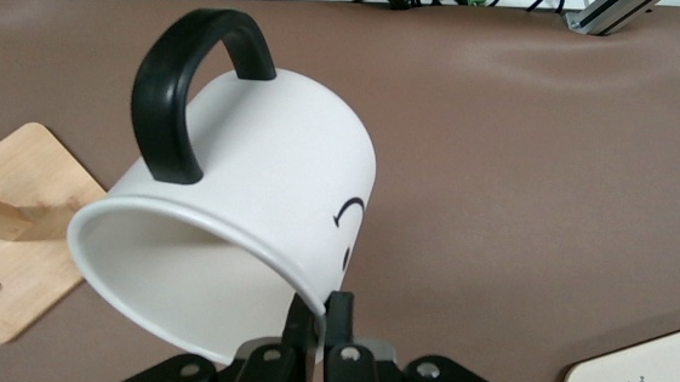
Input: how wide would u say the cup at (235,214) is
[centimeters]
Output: around 7.7 cm
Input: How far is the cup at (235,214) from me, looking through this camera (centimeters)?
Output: around 13.3 cm
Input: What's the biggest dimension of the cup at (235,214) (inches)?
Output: around 4.5 in
